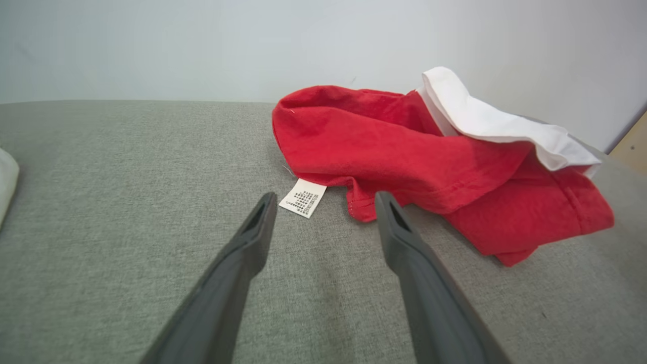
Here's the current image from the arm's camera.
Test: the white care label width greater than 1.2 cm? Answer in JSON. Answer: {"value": true}
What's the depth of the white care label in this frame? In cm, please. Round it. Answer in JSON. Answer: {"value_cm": 19}
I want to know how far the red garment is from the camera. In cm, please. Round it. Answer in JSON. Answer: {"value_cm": 19}
